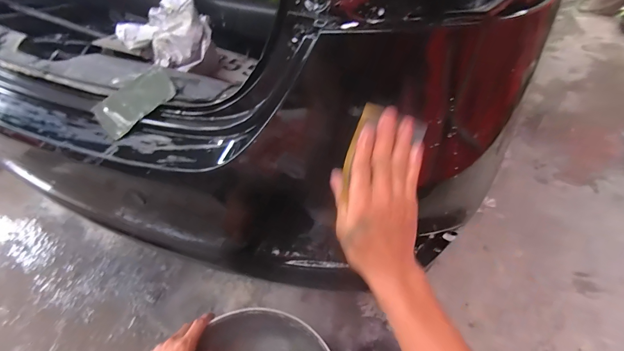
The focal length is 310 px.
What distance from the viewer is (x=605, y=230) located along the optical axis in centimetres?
110.1

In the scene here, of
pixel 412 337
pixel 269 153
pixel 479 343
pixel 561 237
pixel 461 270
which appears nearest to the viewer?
pixel 412 337

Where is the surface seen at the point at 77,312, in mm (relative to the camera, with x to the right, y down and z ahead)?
(-692, 404, 916)

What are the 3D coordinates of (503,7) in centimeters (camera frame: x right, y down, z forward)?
(21.9, -19.2, 35.4)

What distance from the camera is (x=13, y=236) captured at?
1.106 metres

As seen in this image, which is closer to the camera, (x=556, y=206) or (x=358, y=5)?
(x=358, y=5)

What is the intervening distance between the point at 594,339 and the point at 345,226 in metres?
1.034

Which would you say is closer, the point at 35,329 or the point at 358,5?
the point at 358,5

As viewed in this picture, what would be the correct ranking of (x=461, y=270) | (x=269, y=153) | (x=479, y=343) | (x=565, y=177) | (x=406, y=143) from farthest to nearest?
(x=565, y=177)
(x=461, y=270)
(x=479, y=343)
(x=269, y=153)
(x=406, y=143)

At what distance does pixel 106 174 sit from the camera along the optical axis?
1021 mm

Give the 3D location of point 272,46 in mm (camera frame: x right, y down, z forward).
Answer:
(-48, -157, 380)

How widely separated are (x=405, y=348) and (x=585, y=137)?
5.657 ft

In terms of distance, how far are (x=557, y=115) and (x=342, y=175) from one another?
6.108 feet

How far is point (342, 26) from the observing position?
0.320 metres

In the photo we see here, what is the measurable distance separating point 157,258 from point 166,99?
768 mm

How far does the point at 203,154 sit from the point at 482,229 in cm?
114.7

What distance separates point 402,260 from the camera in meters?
0.336

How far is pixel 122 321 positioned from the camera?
89.9 centimetres

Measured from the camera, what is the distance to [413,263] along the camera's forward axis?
0.340 metres

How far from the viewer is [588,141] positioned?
1.462m

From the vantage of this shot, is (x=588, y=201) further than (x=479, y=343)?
Yes

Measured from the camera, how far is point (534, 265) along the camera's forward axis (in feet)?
3.291

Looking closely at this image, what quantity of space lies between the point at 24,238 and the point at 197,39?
1.039 metres
